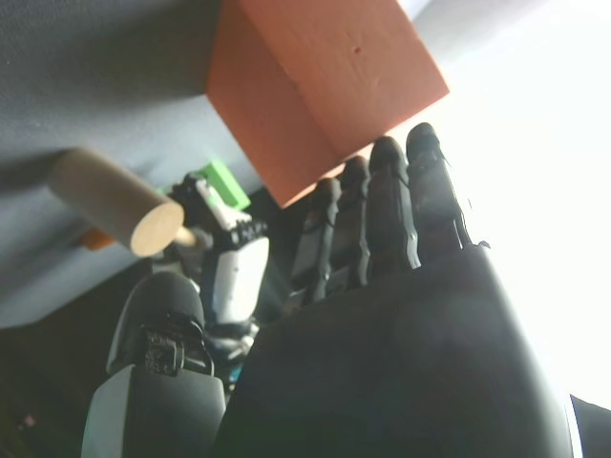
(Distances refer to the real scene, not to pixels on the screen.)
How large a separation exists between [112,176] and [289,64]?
0.432 feet

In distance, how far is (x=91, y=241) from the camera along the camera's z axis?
35.8 centimetres

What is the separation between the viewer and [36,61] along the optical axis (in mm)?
129

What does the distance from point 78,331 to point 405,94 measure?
2.661 feet

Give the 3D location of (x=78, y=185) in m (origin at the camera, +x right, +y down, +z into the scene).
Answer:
(-0.155, -0.036, 0.194)

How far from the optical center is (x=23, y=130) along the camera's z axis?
15.8 cm

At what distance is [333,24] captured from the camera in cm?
17.2

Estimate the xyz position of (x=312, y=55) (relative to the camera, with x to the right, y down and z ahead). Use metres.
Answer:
(-0.008, -0.101, 0.169)

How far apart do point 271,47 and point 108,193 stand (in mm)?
131

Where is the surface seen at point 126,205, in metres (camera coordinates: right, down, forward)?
(-0.123, -0.023, 0.192)

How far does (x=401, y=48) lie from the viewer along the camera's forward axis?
0.600 feet

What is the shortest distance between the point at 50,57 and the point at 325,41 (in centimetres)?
12.9

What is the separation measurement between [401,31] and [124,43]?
14.8 cm

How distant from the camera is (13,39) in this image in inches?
4.52

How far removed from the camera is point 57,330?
654 mm

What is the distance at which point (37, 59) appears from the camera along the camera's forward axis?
0.129 meters

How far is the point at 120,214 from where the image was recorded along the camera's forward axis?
191 mm
